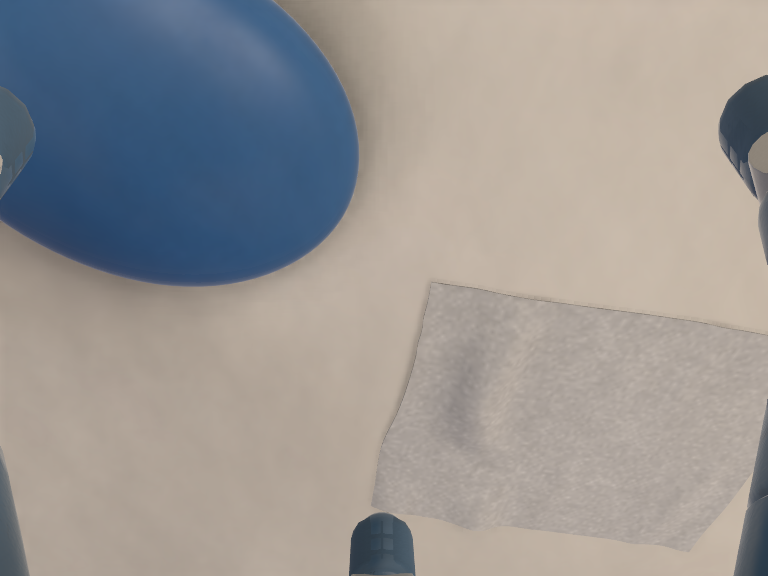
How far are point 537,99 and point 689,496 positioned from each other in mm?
293

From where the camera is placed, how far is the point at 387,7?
23.8 cm

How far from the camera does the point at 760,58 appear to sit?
249 mm

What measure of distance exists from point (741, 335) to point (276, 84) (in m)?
0.275

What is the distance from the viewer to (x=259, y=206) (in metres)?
0.233

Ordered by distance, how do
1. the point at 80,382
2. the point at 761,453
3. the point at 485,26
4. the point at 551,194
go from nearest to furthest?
1. the point at 761,453
2. the point at 485,26
3. the point at 551,194
4. the point at 80,382

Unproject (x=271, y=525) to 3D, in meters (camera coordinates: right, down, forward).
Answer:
(-0.077, 0.163, 0.419)

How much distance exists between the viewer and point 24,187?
0.709ft

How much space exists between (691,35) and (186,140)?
0.656 ft

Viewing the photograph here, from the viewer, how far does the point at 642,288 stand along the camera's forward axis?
312 millimetres

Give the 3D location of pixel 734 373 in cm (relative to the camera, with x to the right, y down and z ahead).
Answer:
(19.7, 4.8, 34.4)

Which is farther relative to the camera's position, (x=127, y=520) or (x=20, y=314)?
(x=127, y=520)

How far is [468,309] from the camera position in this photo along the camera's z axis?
0.318m

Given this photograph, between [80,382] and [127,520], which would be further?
[127,520]

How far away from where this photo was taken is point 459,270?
30.5 cm

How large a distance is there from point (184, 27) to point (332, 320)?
16.7cm

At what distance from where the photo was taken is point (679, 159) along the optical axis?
27.3cm

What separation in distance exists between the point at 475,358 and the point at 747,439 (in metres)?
0.186

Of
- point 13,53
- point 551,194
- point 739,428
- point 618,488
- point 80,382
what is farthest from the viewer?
point 618,488

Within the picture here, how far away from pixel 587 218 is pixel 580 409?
12.7 cm

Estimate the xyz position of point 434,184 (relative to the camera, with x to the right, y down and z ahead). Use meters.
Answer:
(0.023, -0.047, 0.279)

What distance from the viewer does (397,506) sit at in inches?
15.90

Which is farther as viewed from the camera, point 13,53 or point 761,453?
point 13,53
